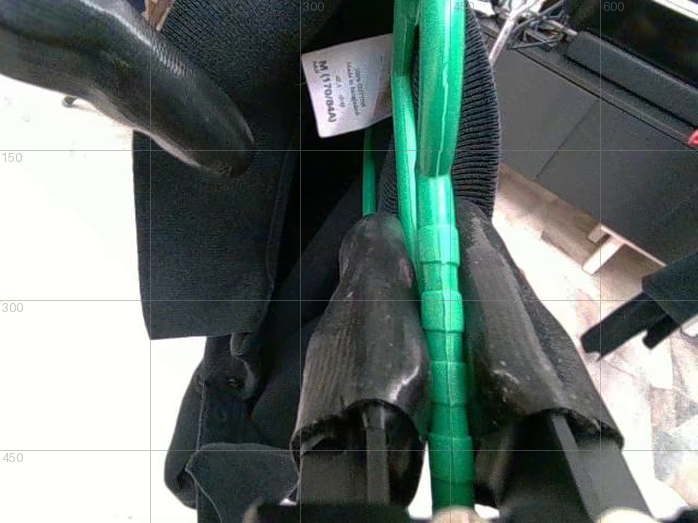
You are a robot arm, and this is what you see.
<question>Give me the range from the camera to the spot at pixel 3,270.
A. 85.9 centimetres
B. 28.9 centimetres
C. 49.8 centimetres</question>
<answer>A</answer>
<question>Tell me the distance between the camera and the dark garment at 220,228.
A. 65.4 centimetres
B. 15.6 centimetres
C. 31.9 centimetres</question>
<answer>B</answer>
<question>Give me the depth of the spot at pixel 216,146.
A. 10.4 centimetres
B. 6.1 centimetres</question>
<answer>A</answer>
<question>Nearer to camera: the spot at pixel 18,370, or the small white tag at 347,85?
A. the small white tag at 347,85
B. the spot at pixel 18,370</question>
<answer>A</answer>
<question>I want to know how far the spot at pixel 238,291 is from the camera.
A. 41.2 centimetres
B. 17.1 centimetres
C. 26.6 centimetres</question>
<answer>B</answer>
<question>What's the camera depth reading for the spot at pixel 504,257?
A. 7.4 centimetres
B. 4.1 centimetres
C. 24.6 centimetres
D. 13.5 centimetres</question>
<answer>A</answer>
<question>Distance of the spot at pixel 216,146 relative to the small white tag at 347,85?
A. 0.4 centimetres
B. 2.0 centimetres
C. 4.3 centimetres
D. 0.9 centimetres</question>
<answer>C</answer>
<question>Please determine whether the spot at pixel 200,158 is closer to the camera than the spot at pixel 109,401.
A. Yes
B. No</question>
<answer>A</answer>
